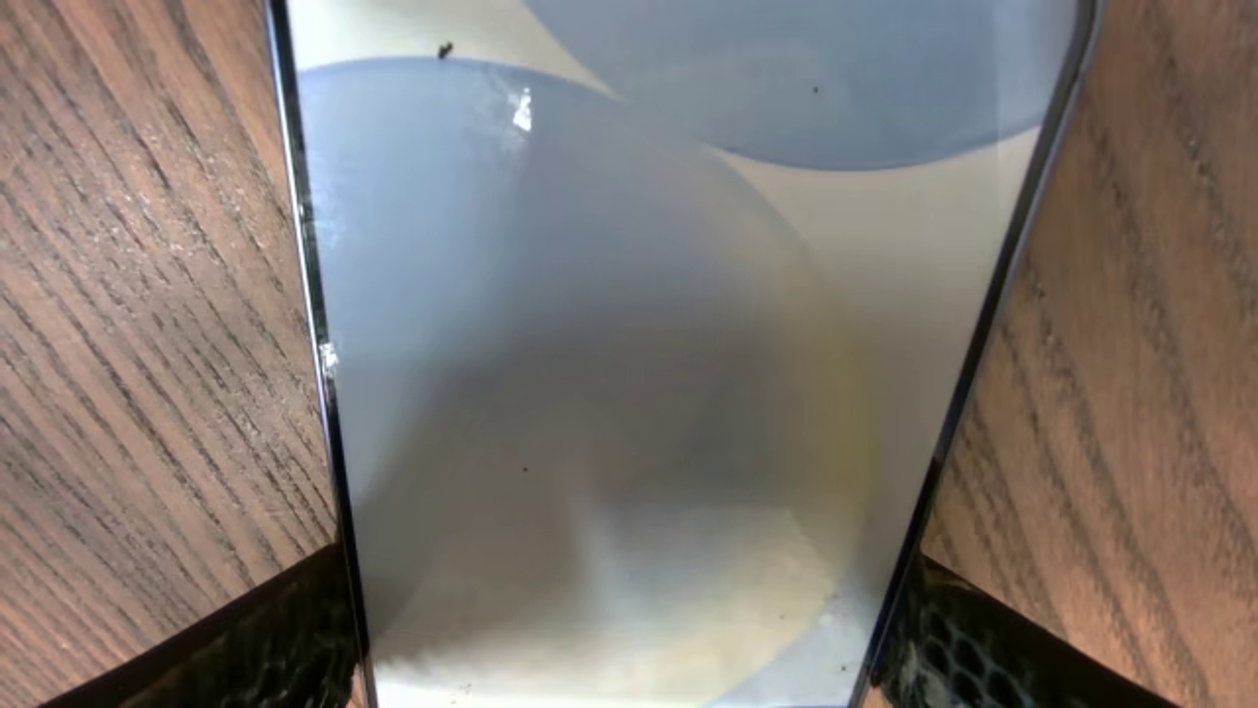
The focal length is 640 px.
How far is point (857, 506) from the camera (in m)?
0.084
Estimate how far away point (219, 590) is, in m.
0.099
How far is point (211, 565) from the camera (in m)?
0.096
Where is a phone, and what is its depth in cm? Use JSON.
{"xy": [665, 209], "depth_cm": 7.0}
